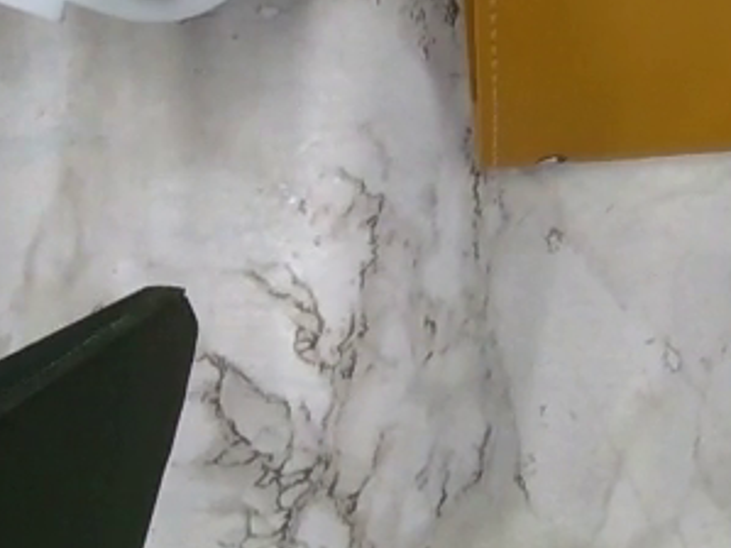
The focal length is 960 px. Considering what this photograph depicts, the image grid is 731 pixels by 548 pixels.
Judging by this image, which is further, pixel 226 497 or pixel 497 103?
pixel 226 497

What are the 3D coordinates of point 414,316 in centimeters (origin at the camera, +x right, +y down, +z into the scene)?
(1.2, 1.0, 22.8)

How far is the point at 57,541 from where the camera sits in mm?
115

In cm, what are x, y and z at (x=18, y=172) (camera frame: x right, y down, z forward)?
(-7.4, -2.2, 21.8)

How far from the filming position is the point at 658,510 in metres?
0.25

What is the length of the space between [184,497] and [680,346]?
0.13 m

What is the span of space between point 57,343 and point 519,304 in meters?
0.12

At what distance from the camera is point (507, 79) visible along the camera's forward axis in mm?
181

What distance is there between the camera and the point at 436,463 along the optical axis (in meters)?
0.24

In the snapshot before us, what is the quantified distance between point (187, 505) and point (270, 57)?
0.12 m

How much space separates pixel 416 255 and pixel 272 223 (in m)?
0.03

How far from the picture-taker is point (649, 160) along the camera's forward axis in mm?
209

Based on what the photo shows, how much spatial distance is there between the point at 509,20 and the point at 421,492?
0.414ft

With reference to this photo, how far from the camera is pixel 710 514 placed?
0.810 ft

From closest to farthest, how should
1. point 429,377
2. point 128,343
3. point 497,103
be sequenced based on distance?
point 128,343 → point 497,103 → point 429,377

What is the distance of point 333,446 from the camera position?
0.24 meters

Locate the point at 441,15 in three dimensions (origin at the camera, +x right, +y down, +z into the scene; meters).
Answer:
(0.016, -0.054, 0.199)

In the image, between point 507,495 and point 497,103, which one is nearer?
point 497,103

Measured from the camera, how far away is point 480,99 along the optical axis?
0.19m

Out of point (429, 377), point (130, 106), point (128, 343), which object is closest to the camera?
point (128, 343)

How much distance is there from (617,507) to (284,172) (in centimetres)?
12.2

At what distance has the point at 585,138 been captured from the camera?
0.19 metres

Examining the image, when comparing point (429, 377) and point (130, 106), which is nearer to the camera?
point (130, 106)
